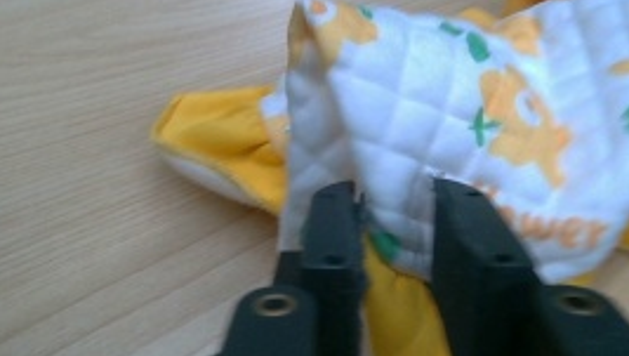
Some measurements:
(1) Please report the distance between the lens and the garment at [550, 90]. Measure in cm.
Solution: 11.5 cm
(2) Work out how far the surface at [413, 64] is from the camera's viewpoint. Measure in cm.
Solution: 10.2 cm
(3) How far is the surface at [472, 244] from me, looking through this camera, in cm?
Solution: 7.7 cm
(4) Estimate the distance between the camera and the surface at [239, 206]. Measure in cm.
Solution: 16.8 cm
(5) I'm trying to figure out if the surface at [83, 326] or the surface at [495, 104] is closer to the camera. Which?
Solution: the surface at [495, 104]
(6) Is the surface at [458, 144] less than 4 cm away from where the picture was taken? (Y/N)
Solution: N
